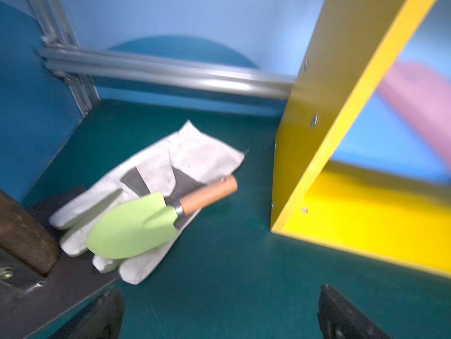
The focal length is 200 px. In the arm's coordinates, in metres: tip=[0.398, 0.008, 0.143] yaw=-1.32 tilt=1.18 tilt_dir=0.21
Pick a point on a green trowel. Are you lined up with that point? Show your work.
Green trowel: at (130, 227)
Spot straight below the gripper: (207, 327)
Gap right in the picture ~ -0.096 m
Gap up in the picture ~ 0.091 m
Picture right, in the arm's axes = (cos(yaw), sin(yaw)) = (cos(-1.32), sin(-1.32)) = (0.248, -0.969)
Picture up, in the arm's axes = (-sin(yaw), cos(yaw)) = (0.969, 0.248)
Move = gap right * picture right + gap up * picture up = -0.096 * (0.248, -0.969) + 0.091 * (0.969, 0.248) = (0.064, 0.116) m
New position = tip + move = (0.398, 0.008) + (0.064, 0.116) = (0.462, 0.124) m
Distance to move = sqrt(0.064**2 + 0.116**2) = 0.132 m
Lined up (within 0.02 m)? 0.132 >= 0.02, so no
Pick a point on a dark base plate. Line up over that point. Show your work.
Dark base plate: at (2, 290)
Spot straight below the gripper: (207, 327)
Gap right in the picture ~ -0.207 m
Gap up in the picture ~ 0.027 m
Picture right, in the arm's axes = (cos(yaw), sin(yaw)) = (cos(-1.32), sin(-1.32)) = (0.248, -0.969)
Picture up, in the arm's axes = (-sin(yaw), cos(yaw)) = (0.969, 0.248)
Move = gap right * picture right + gap up * picture up = -0.207 * (0.248, -0.969) + 0.027 * (0.969, 0.248) = (-0.025, 0.207) m
New position = tip + move = (0.398, 0.008) + (-0.025, 0.207) = (0.373, 0.215) m
Distance to move = sqrt((-0.025)**2 + 0.207**2) = 0.209 m
Lined up before the move (within 0.02 m)? 0.209 >= 0.02, so no
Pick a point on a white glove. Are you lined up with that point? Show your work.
White glove: at (175, 159)
Spot straight below the gripper: (207, 327)
Gap right in the picture ~ -0.061 m
Gap up in the picture ~ 0.202 m
Picture right, in the arm's axes = (cos(yaw), sin(yaw)) = (cos(-1.32), sin(-1.32)) = (0.248, -0.969)
Picture up, in the arm's axes = (-sin(yaw), cos(yaw)) = (0.969, 0.248)
Move = gap right * picture right + gap up * picture up = -0.061 * (0.248, -0.969) + 0.202 * (0.969, 0.248) = (0.181, 0.109) m
New position = tip + move = (0.398, 0.008) + (0.181, 0.109) = (0.579, 0.117) m
Distance to move = sqrt(0.181**2 + 0.109**2) = 0.211 m
Lined up (within 0.02 m)? 0.211 >= 0.02, so no
